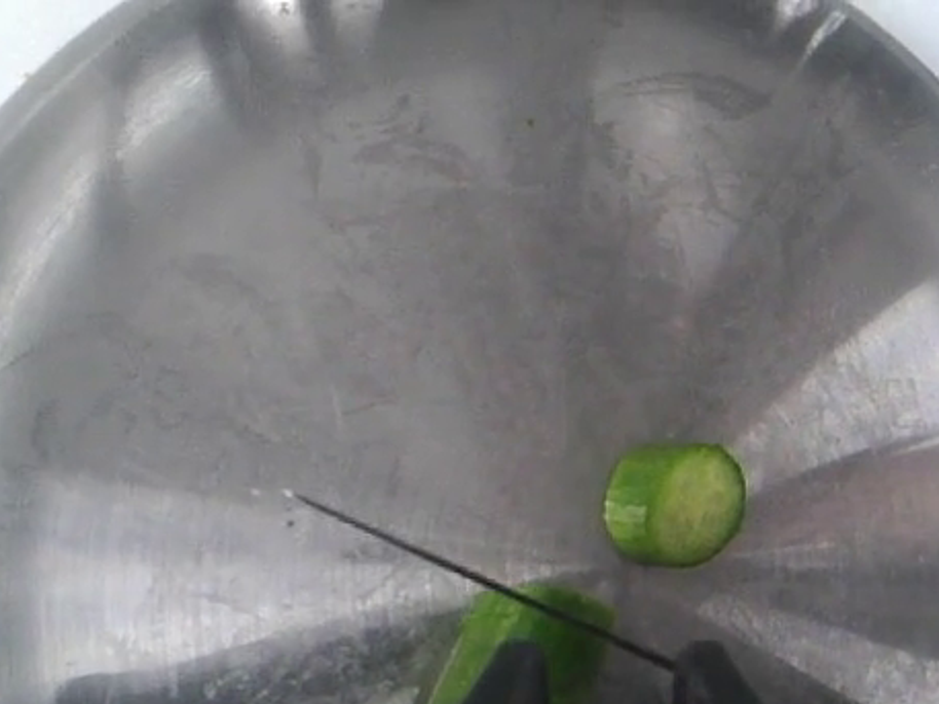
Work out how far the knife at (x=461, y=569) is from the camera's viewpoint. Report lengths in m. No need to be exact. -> 0.17 m.
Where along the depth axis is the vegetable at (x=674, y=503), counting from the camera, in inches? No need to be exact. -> 7 in.
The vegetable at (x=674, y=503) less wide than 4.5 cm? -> Yes.
